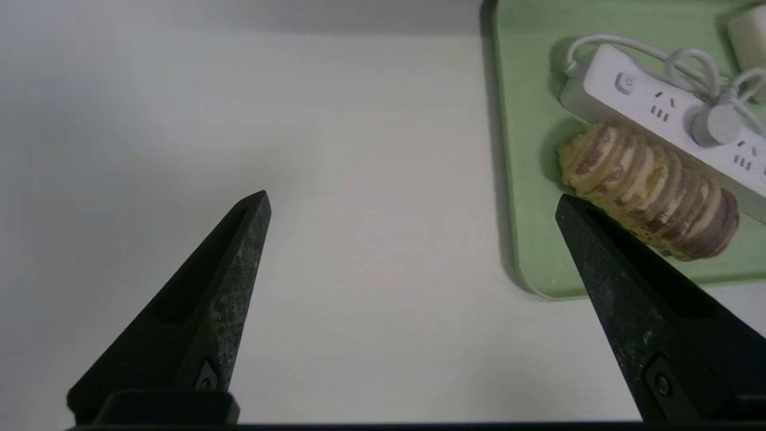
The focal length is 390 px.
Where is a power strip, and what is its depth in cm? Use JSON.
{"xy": [613, 93], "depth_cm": 30.3}
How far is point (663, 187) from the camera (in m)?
0.29
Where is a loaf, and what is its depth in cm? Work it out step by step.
Position in the image: (668, 204)
Endpoints: (573, 138), (728, 244)
Size in the image = sqrt((728 - 573)^2 + (244 - 138)^2) = 188 px
Physical size ≈ 14.8 cm
Depth = focal length * physical size / size in the image = 390 * 14.8 / 188 = 30.7 cm
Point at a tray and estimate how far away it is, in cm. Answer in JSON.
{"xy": [538, 24], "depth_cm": 33.3}
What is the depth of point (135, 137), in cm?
27.2
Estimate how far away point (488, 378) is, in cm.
29.5
